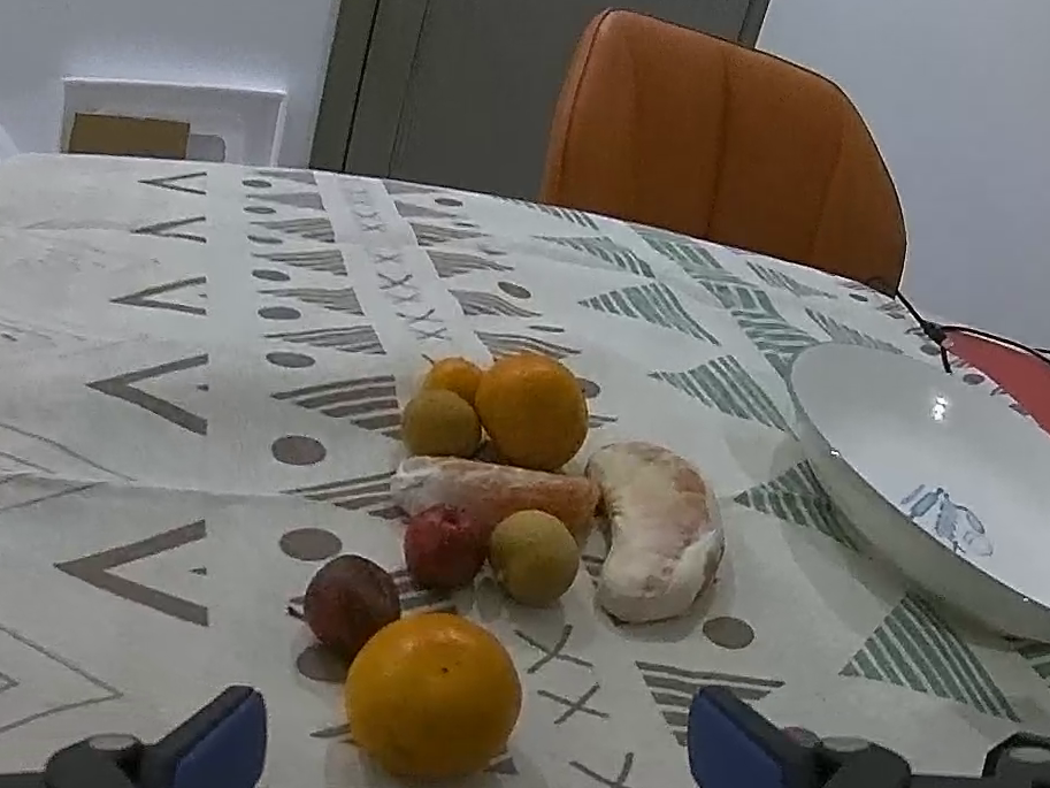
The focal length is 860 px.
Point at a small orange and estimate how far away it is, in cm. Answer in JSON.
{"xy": [429, 693], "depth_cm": 18.1}
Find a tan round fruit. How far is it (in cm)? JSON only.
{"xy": [531, 546], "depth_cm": 24.5}
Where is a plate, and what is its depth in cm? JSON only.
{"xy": [934, 469], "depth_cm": 39.1}
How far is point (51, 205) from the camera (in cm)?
41.4
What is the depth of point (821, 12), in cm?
143.4
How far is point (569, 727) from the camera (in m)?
0.22
